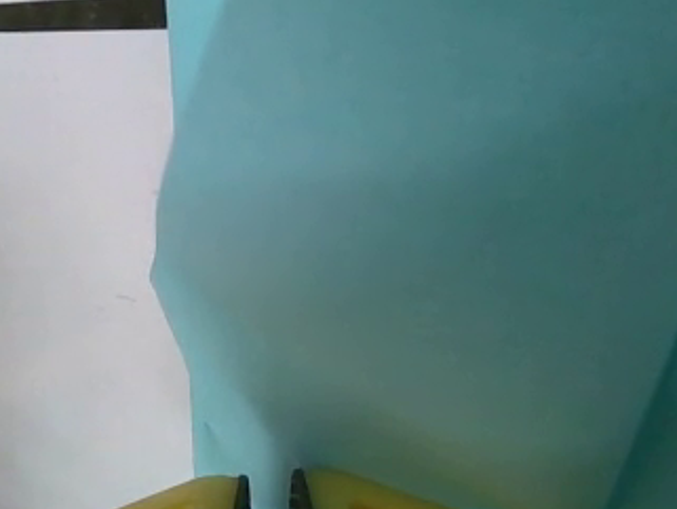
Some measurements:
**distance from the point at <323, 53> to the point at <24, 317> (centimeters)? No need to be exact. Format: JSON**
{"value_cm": 8}

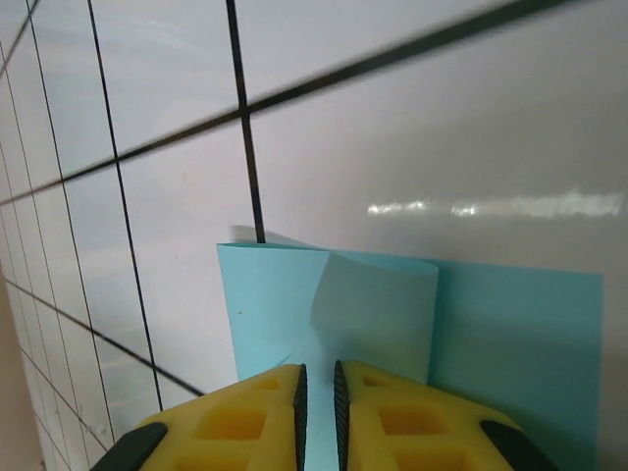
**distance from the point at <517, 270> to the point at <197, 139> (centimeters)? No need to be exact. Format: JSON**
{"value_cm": 10}

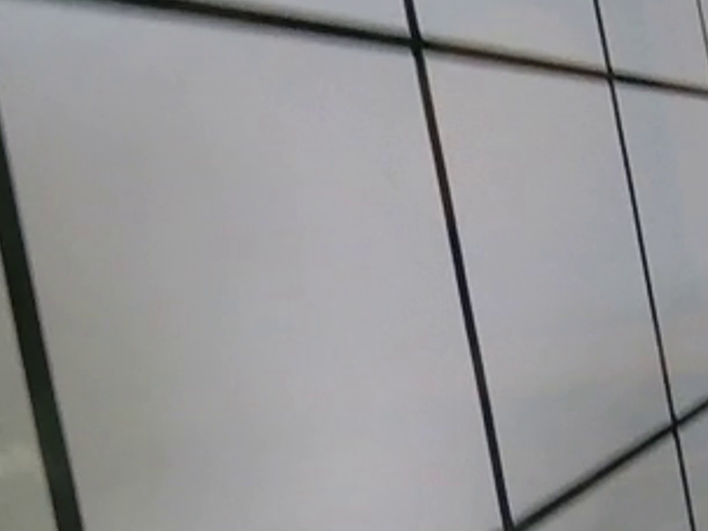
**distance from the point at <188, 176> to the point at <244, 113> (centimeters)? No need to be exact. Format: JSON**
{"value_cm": 2}

